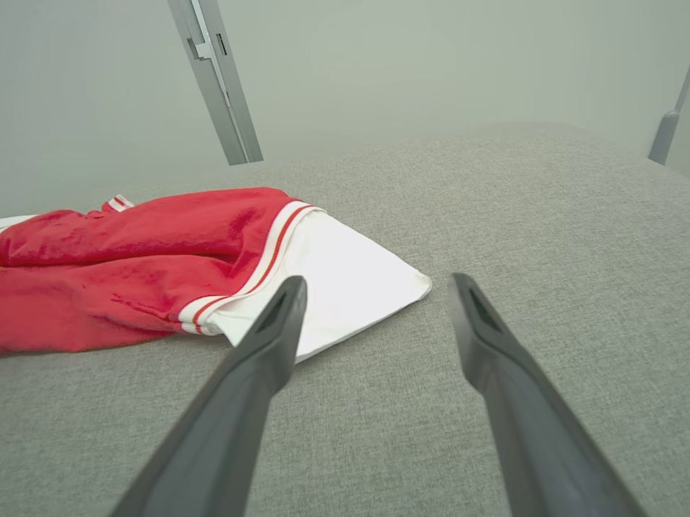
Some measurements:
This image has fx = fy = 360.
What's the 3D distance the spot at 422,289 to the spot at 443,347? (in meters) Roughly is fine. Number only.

0.04

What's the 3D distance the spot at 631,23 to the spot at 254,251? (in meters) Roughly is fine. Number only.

0.90

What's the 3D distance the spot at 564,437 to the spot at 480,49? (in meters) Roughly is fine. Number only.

0.81

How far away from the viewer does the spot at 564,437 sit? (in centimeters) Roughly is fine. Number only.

6

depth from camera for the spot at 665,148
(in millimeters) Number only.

809

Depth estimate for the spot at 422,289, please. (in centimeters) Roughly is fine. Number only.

23

